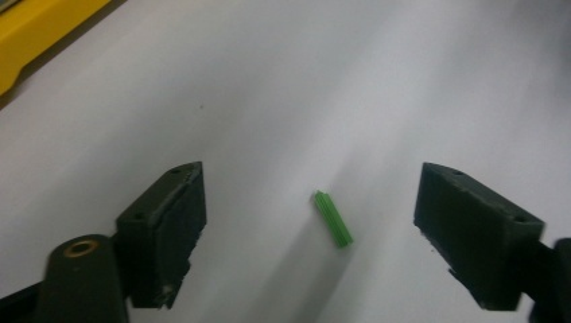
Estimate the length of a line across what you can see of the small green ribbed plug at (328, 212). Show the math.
Actual size ~ 2.6 cm
Edges: (317, 192), (346, 245)
Size in the image = sqrt((346 - 317)**2 + (245 - 192)**2) = 60 px
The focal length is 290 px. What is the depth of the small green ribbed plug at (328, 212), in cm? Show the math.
Depth = focal length * actual size / size in the image = 290 * 2.6 / 60 = 12.6 cm
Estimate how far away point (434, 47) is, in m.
0.18
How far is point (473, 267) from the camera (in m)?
0.07
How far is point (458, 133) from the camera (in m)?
0.16
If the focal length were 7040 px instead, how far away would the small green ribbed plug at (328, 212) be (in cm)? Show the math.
Depth = focal length * actual size / size in the image = 7040 * 2.6 / 60 = 305.1 cm
